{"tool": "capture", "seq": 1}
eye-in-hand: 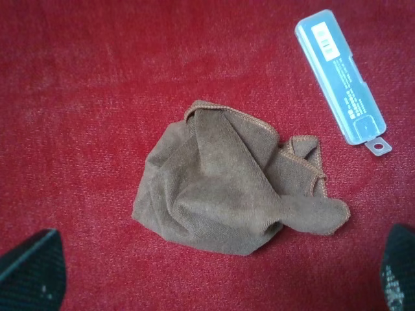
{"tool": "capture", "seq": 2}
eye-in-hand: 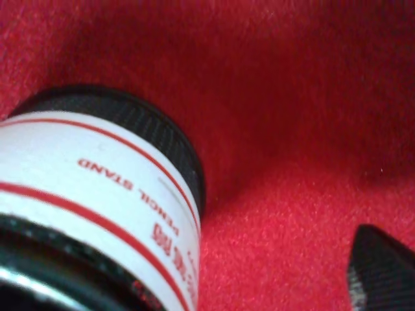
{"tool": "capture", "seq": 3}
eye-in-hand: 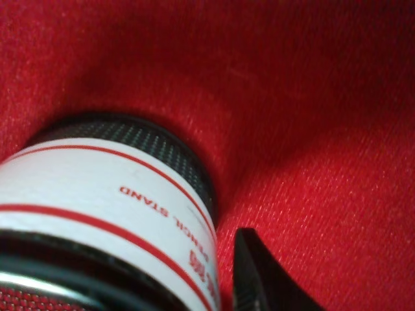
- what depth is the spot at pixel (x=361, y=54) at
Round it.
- 14 cm
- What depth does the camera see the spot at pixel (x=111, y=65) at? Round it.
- 13 cm
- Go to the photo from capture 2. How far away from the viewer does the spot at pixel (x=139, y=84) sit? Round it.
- 14 cm
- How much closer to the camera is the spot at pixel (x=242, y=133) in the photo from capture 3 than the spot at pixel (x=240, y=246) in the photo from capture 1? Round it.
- 19 cm
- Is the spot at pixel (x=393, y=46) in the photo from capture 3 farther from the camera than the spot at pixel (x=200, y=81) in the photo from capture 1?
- nope
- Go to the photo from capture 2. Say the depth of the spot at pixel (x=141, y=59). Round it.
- 14 cm
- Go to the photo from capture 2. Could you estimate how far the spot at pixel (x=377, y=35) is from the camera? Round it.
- 14 cm
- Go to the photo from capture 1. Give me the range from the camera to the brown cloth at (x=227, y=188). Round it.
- 29 cm
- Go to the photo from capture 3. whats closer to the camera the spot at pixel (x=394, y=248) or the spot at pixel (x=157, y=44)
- the spot at pixel (x=157, y=44)
